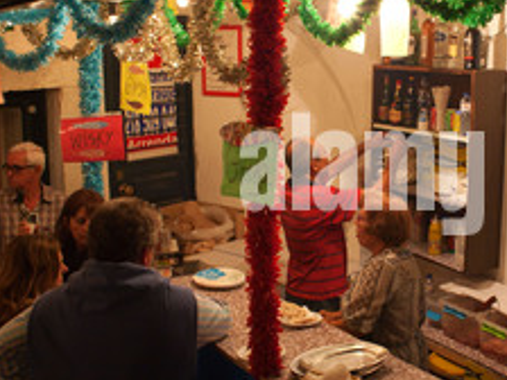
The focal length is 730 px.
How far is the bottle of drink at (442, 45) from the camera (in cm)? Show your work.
Edges: (442, 23), (440, 67)
Actual span: about 34.4 cm
Span in pixels = sqrt((442 - 440)^2 + (67 - 23)^2) = 44 px
Distance from the camera = focal length * actual span / span in pixels = 730 * 34.4 / 44 = 570.7 cm
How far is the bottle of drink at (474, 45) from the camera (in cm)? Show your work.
Edges: (473, 27), (473, 69)
Actual span: about 31.6 cm
Span in pixels = 69 - 27 = 42 px
Distance from the camera = focal length * actual span / span in pixels = 730 * 31.6 / 42 = 549.2 cm
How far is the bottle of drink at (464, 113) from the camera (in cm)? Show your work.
Edges: (465, 93), (463, 133)
Actual span: about 30.2 cm
Span in pixels = sqrt((465 - 463)^2 + (133 - 93)^2) = 40 px
Distance from the camera = focal length * actual span / span in pixels = 730 * 30.2 / 40 = 551.1 cm
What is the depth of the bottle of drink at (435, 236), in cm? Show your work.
Edges: (435, 217), (435, 256)
Actual span: about 30.8 cm
Span in pixels = 256 - 217 = 39 px
Distance from the camera = focal length * actual span / span in pixels = 730 * 30.8 / 39 = 576.5 cm
